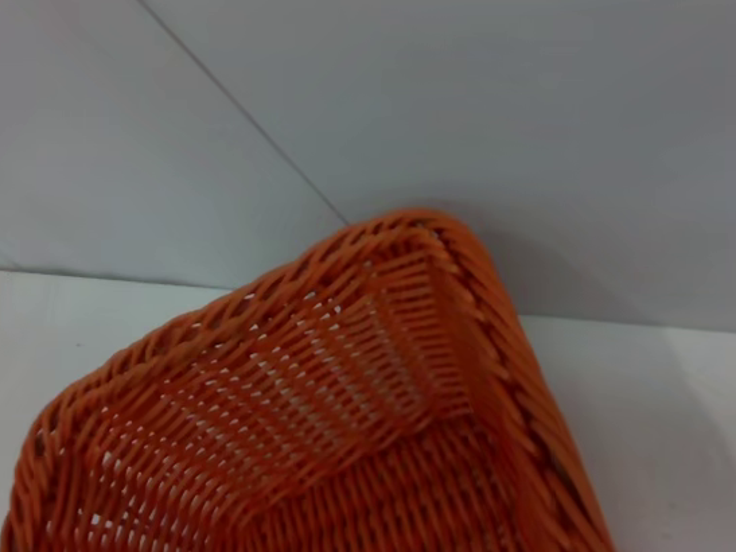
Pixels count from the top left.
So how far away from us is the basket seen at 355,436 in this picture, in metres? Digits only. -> 0.337
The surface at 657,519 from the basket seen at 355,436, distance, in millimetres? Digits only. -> 121
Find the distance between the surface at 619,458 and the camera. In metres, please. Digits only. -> 0.289
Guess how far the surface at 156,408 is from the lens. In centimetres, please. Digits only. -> 32.4
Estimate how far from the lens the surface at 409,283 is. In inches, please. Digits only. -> 11.4
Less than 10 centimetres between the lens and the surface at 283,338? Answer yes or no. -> No.
